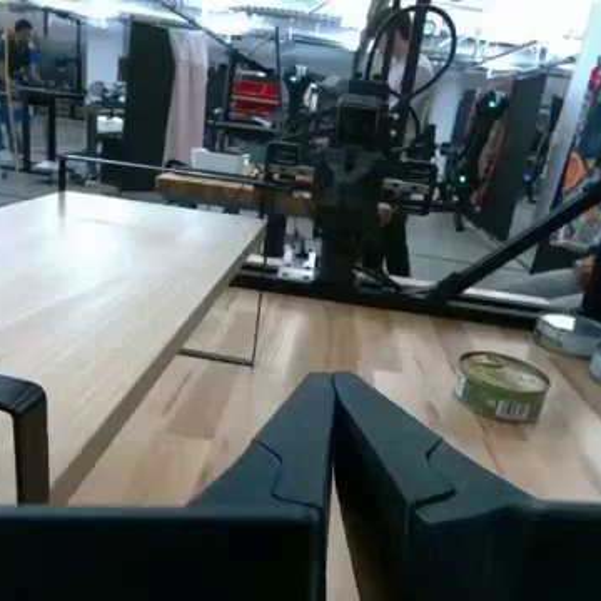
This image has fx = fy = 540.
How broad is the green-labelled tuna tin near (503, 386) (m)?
0.076 m

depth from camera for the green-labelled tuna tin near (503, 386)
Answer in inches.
19.5 in

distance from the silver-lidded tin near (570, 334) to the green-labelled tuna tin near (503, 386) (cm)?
24.1 cm

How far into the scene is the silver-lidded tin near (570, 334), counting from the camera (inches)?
26.5 in

